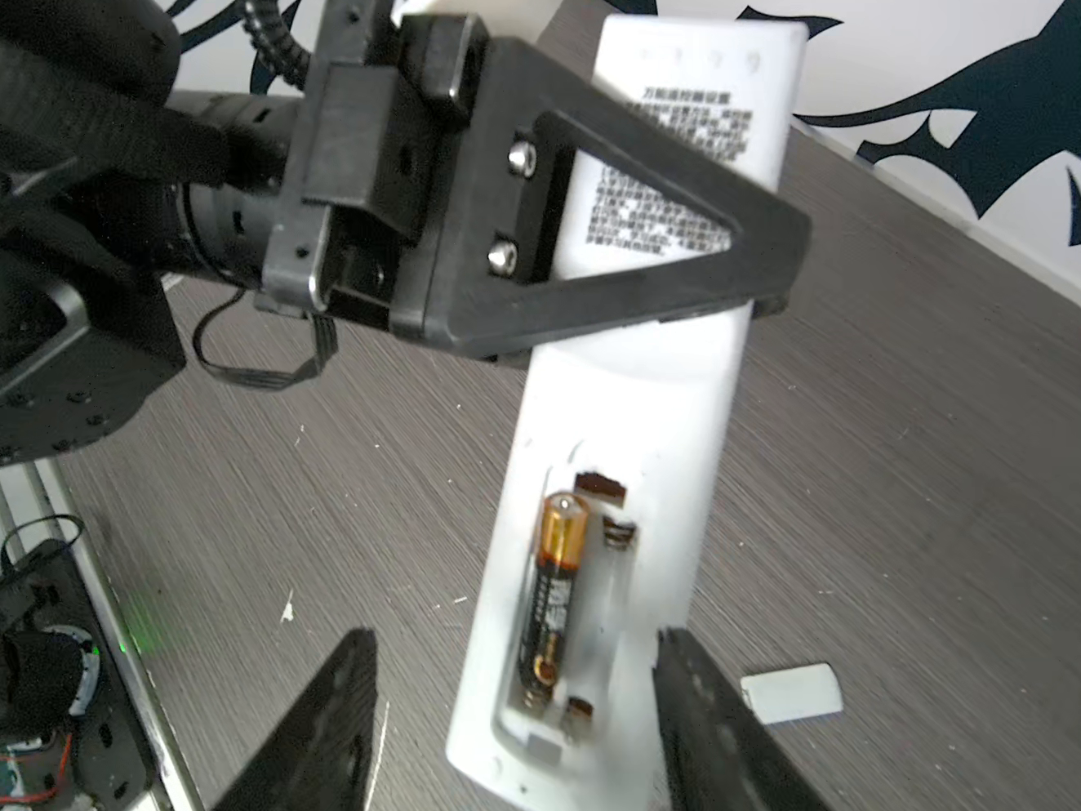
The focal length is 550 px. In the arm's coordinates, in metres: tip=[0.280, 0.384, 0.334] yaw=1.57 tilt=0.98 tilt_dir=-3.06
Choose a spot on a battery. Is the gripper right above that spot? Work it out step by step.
Battery: at (563, 522)
Going straight down, the gripper lands at: (534, 658)
Gap right in the image ≈ 0.009 m
Gap up in the image ≈ 0.025 m
Image right, in the arm's axes = (cos(yaw), sin(yaw)) = (cos(1.57), sin(1.57)) = (0.001, 1.000)
Image up, in the arm's axes = (-sin(yaw), cos(yaw)) = (-1.000, 0.001)
Move = gap right × image right + gap up × image up = 0.009 × (0.001, 1.000) + 0.025 × (-1.000, 0.001) = (-0.025, 0.009) m
Goal = tip + move = (0.280, 0.384) + (-0.025, 0.009) = (0.255, 0.393) m
Length of the move = √((-0.025)² + 0.009²) = 0.027 m
Lined up (within 0.02 m)? 0.027 ≥ 0.02, so no
